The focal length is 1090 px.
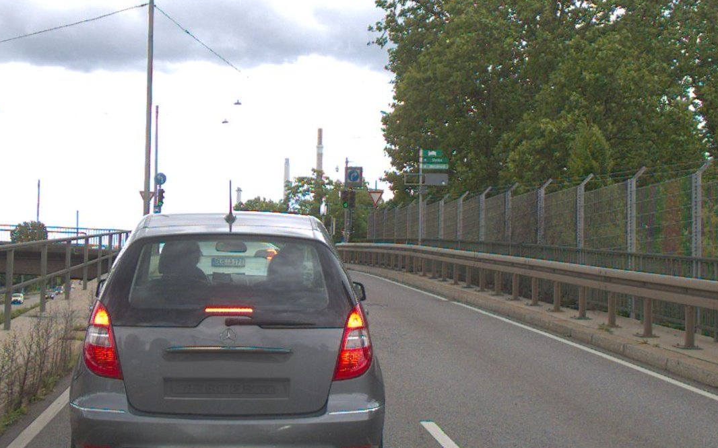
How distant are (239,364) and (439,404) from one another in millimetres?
4101

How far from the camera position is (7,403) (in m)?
7.70

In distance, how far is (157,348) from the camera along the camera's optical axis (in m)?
5.62

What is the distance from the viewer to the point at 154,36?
166 feet

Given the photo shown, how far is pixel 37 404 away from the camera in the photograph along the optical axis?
888cm

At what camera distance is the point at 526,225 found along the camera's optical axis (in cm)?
2373

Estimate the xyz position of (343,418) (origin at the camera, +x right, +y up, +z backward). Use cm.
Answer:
(-8, -96, -567)

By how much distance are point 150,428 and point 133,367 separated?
0.33 meters

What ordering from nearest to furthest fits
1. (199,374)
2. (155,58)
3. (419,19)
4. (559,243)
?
(199,374) < (559,243) < (419,19) < (155,58)

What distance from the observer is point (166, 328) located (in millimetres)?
5645

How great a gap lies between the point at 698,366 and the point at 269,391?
288 inches

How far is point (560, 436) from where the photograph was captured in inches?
324

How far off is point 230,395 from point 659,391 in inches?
243

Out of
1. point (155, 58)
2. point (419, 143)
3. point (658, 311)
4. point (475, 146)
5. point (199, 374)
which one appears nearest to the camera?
point (199, 374)

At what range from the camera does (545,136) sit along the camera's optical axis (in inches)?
1272

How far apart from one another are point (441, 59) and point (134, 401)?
3246 cm

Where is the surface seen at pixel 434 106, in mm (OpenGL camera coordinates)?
(2547, 3787, -37095)

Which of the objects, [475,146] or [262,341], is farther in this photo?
[475,146]

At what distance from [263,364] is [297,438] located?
16.0 inches

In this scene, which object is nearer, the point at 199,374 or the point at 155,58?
the point at 199,374

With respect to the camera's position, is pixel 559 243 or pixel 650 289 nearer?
pixel 650 289

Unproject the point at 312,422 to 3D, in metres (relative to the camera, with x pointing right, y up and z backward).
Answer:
(-0.24, -0.98, -5.63)

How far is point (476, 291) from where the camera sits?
23.4 m
